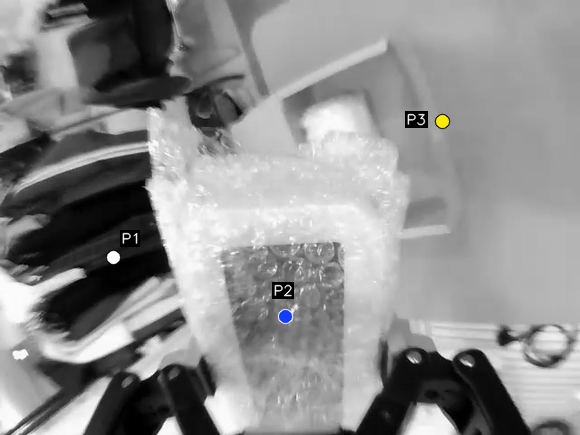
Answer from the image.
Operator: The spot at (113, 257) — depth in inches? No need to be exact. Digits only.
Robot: 47
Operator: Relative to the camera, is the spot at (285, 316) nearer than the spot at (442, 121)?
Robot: yes
